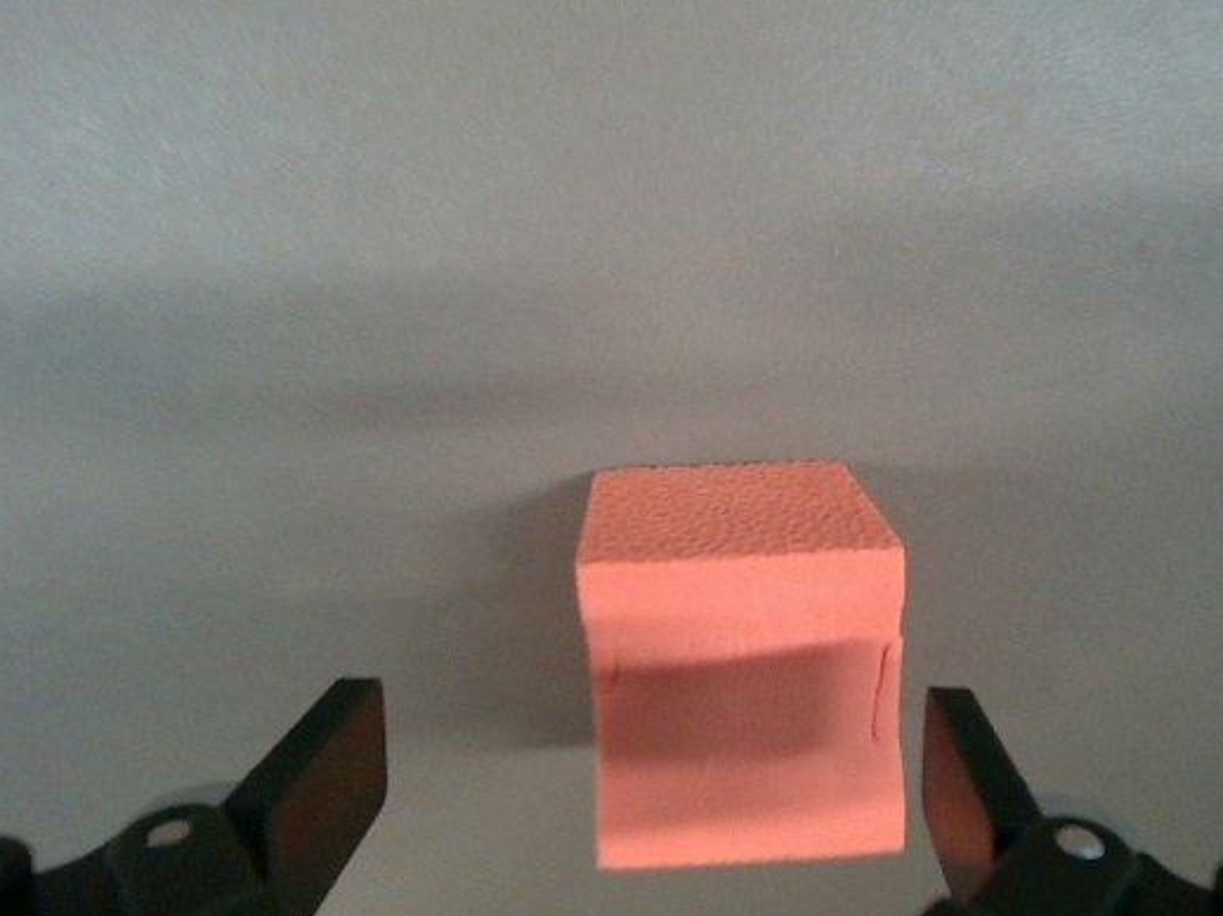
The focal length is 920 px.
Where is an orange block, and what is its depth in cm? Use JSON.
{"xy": [744, 695], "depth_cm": 16.3}
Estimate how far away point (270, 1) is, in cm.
19.3
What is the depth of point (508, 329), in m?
0.208
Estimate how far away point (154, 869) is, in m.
0.097
